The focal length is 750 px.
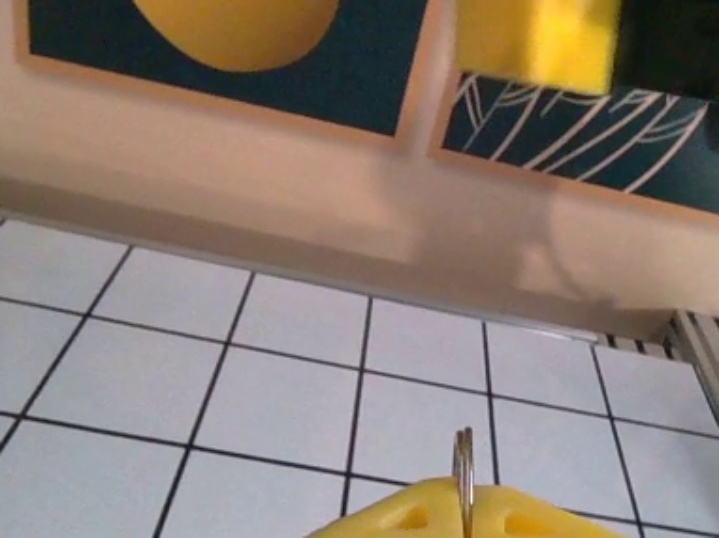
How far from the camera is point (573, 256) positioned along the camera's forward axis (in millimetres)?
701

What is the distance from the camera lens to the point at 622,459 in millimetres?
537

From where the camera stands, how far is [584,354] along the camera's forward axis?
0.635 m

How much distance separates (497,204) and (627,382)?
197 millimetres

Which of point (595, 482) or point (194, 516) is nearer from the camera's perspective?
point (194, 516)

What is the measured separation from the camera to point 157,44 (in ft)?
2.062

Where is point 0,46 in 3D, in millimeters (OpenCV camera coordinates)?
(-290, -183, 640)

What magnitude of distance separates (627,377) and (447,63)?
0.308m

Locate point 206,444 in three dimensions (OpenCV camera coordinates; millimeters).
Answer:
(-94, 110, 483)

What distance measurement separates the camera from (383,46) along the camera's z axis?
0.612m

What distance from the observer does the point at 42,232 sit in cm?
63.0

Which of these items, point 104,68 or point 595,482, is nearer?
point 595,482

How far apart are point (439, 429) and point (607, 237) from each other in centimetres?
27.9

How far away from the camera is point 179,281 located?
611 mm

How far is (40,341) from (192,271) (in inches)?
5.24

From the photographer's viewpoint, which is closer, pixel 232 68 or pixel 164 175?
pixel 232 68

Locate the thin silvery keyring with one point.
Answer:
(463, 467)

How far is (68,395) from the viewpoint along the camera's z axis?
495 mm
